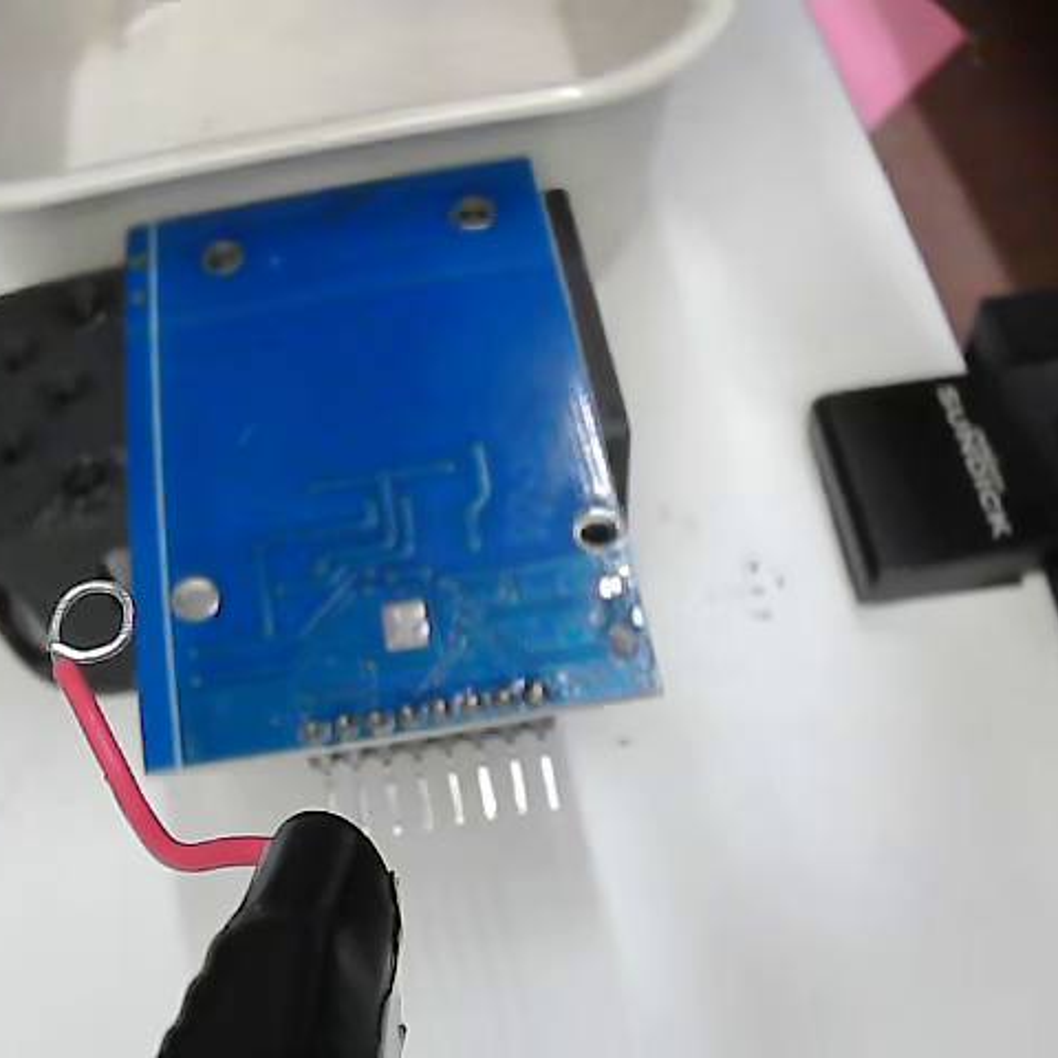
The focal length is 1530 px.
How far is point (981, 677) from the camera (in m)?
0.312
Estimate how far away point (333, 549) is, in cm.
24.7
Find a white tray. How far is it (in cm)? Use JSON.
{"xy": [5, 104], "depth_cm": 37.6}
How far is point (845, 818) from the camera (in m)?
0.298
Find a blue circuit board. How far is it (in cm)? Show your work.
Pixel: (366, 452)
Endpoints: (130, 503), (595, 426)
Size in the image = √((595 - 130)² + (503 - 426)²) = 471 px
Physical size ≈ 8.1 cm
Depth = focal length × physical size / size in the image = 1530 × 8.1 / 471 = 26.3 cm
